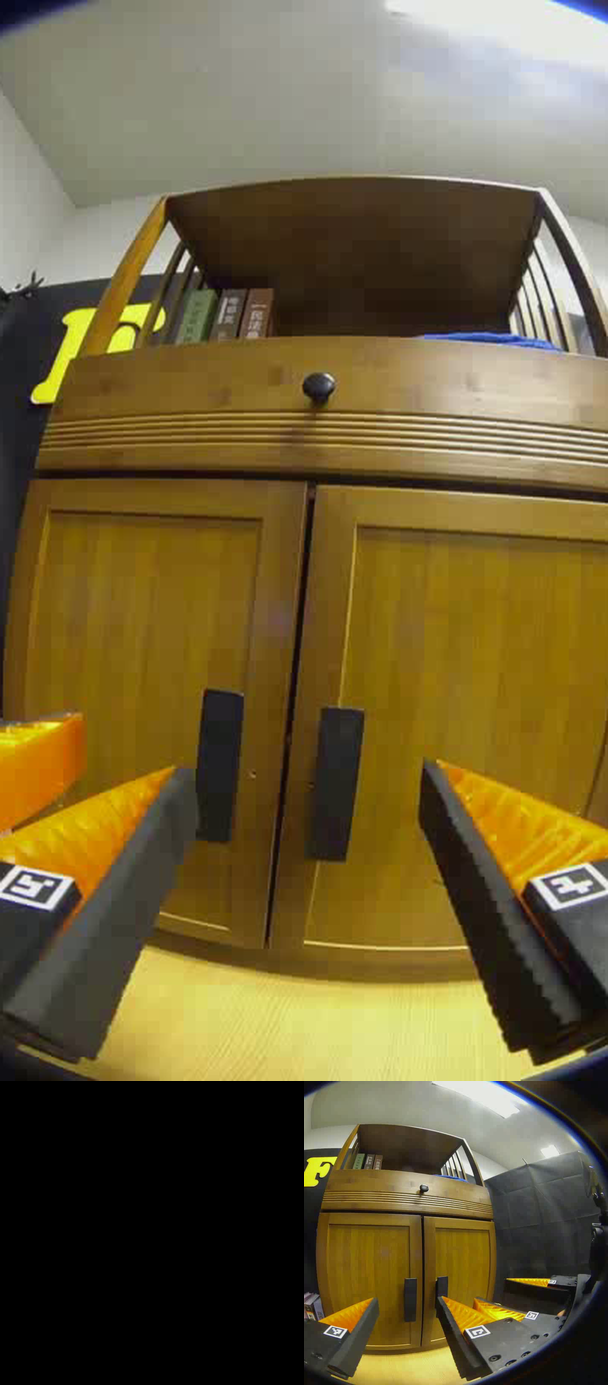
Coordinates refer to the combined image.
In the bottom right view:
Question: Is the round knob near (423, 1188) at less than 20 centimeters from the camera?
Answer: no

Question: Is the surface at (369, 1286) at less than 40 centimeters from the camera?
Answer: yes

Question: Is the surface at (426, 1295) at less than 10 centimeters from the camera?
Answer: no

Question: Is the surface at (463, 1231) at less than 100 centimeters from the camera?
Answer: yes

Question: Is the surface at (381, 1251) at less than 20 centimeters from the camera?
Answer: no

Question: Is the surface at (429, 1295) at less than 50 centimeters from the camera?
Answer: yes

